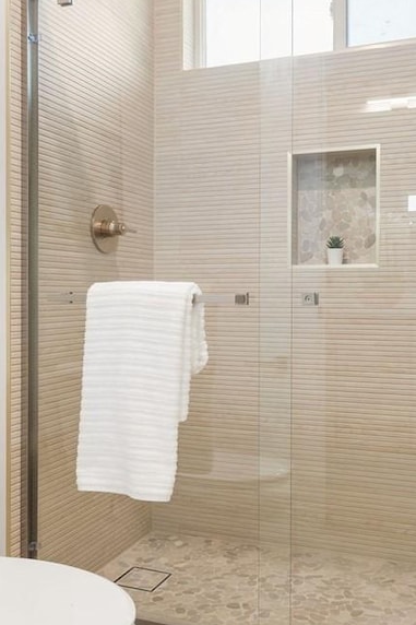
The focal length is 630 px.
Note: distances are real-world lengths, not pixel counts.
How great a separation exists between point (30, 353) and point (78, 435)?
275 mm

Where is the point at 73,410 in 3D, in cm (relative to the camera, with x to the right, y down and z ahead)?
(-37, 27, 175)

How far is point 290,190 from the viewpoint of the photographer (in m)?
1.59

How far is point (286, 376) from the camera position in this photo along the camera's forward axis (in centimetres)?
161

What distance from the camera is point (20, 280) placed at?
179cm

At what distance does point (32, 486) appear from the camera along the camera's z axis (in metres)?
1.81

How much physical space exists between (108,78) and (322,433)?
114 centimetres

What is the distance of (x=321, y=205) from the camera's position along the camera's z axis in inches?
62.0

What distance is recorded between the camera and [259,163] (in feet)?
5.29

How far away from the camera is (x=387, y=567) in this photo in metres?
1.63

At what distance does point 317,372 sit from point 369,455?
0.84ft

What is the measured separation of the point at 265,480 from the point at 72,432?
551mm

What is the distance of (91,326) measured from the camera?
1.69 meters

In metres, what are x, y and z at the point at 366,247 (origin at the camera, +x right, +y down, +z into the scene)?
(0.40, -0.16, 1.58)

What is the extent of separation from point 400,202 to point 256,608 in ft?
3.61

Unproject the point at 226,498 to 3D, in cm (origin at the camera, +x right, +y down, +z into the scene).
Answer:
(5, 49, 166)

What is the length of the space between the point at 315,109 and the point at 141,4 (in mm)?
568

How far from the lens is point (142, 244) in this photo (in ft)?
5.61
